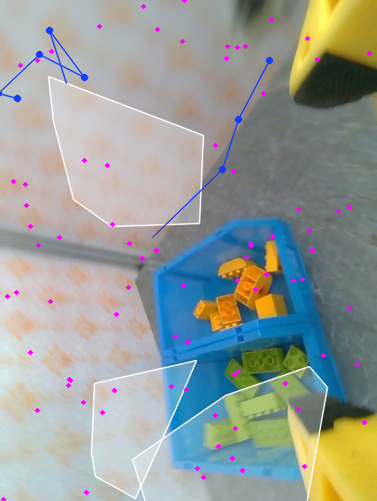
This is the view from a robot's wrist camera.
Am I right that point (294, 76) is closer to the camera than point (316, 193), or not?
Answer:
Yep
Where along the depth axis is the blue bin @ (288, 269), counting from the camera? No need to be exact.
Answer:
About 41 cm
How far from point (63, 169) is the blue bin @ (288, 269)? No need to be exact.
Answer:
About 47 cm
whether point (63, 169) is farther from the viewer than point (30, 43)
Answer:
Yep
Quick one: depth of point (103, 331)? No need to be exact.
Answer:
About 66 cm
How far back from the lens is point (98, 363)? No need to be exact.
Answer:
About 60 cm
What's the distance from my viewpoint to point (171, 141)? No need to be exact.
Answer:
About 65 cm
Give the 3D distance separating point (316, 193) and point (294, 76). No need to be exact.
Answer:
About 42 cm
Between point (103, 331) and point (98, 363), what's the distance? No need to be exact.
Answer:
About 8 cm
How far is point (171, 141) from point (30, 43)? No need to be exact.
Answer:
About 29 cm
